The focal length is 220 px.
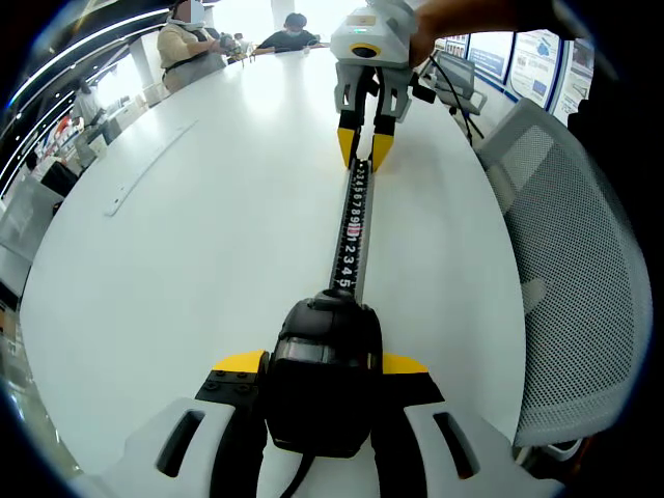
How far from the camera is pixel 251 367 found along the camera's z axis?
0.09m

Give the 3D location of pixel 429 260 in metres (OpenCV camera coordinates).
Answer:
(0.094, 0.006, 0.188)

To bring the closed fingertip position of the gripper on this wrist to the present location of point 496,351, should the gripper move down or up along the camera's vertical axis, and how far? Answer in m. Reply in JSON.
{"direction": "down", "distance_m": 0.028}

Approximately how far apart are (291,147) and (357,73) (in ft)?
0.47

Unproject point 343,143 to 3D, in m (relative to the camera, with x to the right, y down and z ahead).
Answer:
(0.019, -0.126, 0.228)

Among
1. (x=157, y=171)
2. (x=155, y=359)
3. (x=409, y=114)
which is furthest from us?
(x=409, y=114)

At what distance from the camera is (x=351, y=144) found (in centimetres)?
22.7

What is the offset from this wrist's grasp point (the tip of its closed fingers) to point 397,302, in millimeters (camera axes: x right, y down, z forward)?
(54, -20, 54)

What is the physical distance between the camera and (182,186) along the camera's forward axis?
0.840ft

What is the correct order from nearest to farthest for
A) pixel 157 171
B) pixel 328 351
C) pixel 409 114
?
pixel 328 351 < pixel 157 171 < pixel 409 114

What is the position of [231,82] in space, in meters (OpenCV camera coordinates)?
(-0.357, -0.646, 0.579)

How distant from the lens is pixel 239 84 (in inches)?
21.31

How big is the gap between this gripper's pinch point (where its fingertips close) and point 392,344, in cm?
6.0

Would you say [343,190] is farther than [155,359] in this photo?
Yes

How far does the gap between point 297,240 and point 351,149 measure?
123mm

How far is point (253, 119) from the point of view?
350mm

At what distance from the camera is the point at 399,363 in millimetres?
93

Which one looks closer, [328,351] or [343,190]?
[328,351]

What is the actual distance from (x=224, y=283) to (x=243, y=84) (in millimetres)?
717

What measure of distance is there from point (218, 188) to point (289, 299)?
6.97 inches

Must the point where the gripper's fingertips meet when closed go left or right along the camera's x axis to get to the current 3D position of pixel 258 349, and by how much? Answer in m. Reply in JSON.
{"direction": "left", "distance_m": 0.056}

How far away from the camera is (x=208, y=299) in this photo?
0.17 m

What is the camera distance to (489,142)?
26.5cm

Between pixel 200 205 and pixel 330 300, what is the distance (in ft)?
0.74

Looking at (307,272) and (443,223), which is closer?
(307,272)

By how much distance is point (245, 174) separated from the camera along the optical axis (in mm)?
256

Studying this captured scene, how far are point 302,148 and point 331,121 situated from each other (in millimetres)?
100
